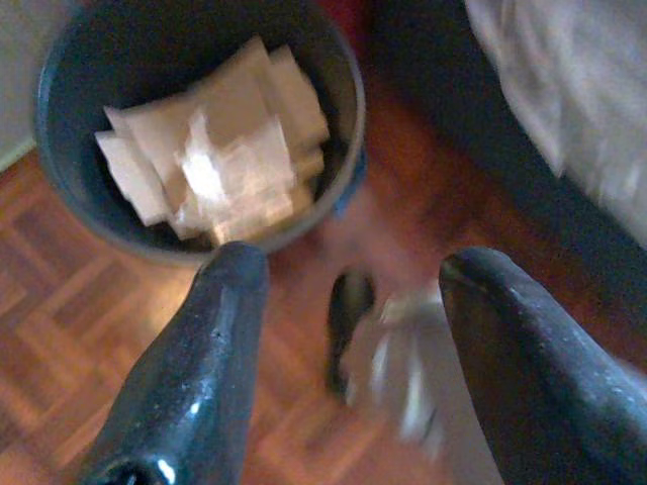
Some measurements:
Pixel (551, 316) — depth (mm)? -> 67 mm
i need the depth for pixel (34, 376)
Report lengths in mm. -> 610 mm
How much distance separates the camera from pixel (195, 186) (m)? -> 0.488 m
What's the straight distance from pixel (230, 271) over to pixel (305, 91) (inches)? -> 18.2 in
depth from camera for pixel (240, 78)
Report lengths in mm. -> 526 mm
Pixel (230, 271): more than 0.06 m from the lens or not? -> Yes
